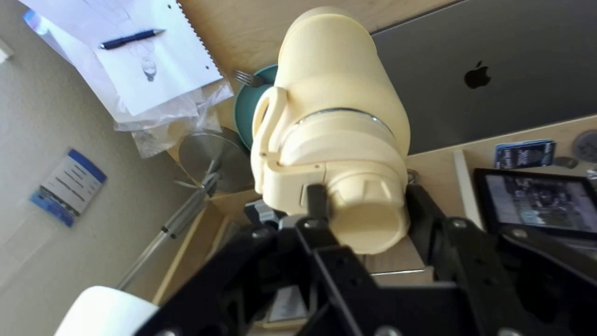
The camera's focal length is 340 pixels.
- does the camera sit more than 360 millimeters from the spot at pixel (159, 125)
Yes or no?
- yes
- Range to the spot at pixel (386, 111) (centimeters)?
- about 19.0 centimeters
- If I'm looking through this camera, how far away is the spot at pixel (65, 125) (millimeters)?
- about 752 millimeters
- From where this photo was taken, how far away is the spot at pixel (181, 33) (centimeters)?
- about 57.9 centimeters
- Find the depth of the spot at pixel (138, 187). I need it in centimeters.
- about 87.9 centimeters
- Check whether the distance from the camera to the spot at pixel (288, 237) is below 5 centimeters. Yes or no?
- no
